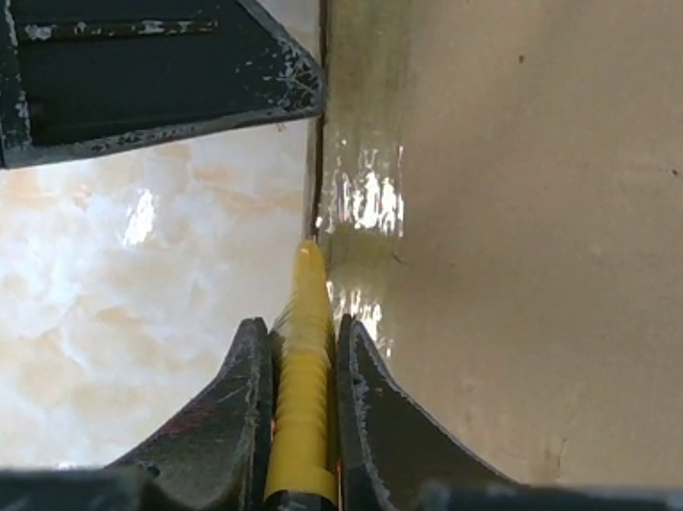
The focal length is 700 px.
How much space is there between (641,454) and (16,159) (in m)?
0.179

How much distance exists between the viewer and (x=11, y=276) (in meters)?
0.282

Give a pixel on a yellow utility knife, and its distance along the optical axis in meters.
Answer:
(302, 394), 0.112 meters

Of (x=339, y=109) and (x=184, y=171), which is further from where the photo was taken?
(x=184, y=171)

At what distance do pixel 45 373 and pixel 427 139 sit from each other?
0.614ft

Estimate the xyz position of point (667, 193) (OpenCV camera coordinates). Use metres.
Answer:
(0.088, -0.017, 0.189)

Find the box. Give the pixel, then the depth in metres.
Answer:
(600, 146), 0.191 metres

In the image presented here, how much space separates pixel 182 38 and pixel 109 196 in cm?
13.0

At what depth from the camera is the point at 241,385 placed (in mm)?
105

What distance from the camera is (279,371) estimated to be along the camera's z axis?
121 mm

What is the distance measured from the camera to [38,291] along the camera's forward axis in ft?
0.920

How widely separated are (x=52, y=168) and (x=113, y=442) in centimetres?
11.2

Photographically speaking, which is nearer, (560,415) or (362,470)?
(362,470)

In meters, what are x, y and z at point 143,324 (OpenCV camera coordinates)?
(-0.077, 0.027, 0.271)

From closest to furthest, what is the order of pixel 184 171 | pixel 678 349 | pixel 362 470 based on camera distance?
pixel 362 470
pixel 678 349
pixel 184 171

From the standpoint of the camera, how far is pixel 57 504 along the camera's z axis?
0.113 feet

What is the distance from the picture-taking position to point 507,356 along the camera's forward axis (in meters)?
0.205

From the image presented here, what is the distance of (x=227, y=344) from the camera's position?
26.3 cm

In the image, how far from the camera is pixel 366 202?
210mm
